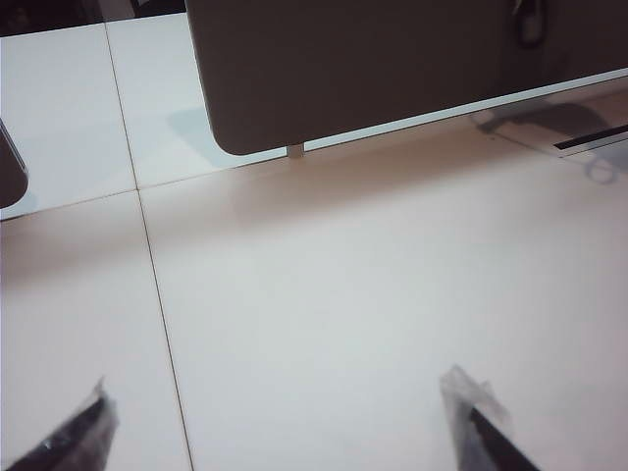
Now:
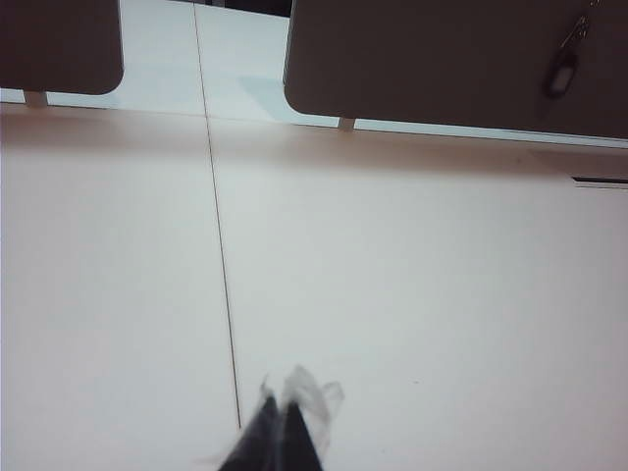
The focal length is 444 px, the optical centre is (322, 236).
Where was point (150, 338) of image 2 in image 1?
out of view
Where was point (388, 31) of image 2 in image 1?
[311, 45]
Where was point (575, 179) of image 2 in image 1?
[558, 146]
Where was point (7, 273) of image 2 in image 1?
out of view
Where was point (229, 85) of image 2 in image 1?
[157, 132]
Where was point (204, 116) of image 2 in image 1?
[135, 189]
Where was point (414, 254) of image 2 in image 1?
[397, 322]
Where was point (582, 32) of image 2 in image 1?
out of view
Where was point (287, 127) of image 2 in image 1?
[230, 173]
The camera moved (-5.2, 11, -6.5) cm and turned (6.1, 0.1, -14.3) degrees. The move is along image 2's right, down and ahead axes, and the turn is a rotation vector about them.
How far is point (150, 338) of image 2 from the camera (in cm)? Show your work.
Match in image 1: out of view, so can't triangulate
Depth by eye ≈ 30.2 cm
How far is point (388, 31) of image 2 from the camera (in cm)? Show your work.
Match in image 1: (311, 45)
Lens distortion: small
Corrected for the turn = (311, 45) rotated by (-6.1, -0.1, 14.3) degrees = (351, 101)
Disparity in y = 101 - 31 = 70 px
Pixels from centre = 101 - 236 = -135 px
Depth = (focal length × move down - pixels from centre × move ahead) / disparity = (444 × 11 - (-135) × (-6.5)) / 70 = (4884 - 877.5) / 70 = 4006.5 / 70 = 57.2 cm
